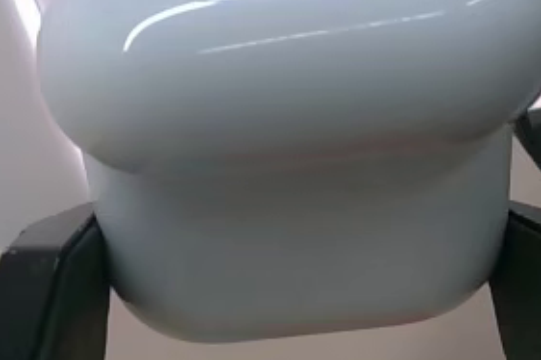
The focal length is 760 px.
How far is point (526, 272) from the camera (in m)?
0.086
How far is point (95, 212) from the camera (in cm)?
9.1
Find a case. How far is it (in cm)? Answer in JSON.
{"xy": [293, 108], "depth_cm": 7.1}
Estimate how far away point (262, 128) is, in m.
0.072
